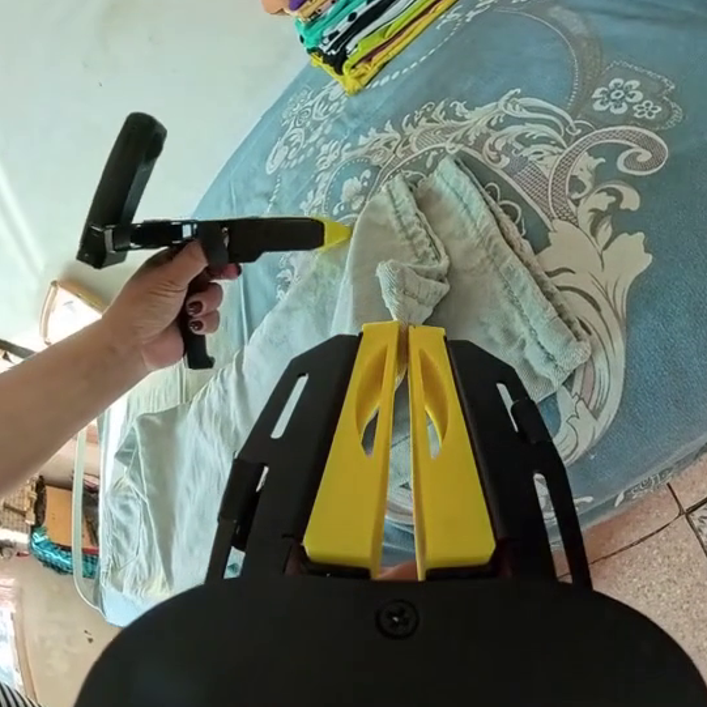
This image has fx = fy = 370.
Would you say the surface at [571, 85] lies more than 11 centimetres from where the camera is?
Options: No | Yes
Yes

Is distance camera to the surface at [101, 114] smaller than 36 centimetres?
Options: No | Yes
No

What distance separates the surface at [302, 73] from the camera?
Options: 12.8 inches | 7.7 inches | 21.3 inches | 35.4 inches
35.4 inches

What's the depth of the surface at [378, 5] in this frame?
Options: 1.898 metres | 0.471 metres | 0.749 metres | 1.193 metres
0.471 metres

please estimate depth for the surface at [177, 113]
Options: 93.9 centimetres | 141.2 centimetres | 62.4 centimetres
93.9 centimetres

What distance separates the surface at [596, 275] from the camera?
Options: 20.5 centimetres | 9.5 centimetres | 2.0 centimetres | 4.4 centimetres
20.5 centimetres

